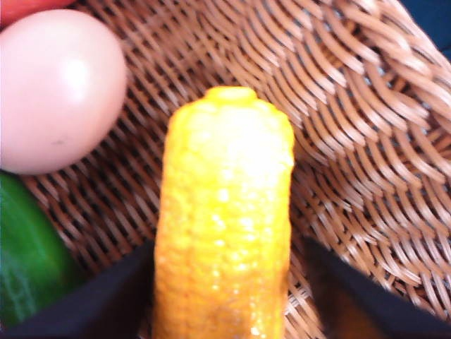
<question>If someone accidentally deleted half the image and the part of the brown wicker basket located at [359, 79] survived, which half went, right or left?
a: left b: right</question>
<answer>a</answer>
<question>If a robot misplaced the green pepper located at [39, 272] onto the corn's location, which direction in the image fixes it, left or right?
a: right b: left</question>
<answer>b</answer>
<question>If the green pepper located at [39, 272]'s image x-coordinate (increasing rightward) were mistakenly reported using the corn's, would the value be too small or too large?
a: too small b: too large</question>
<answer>b</answer>
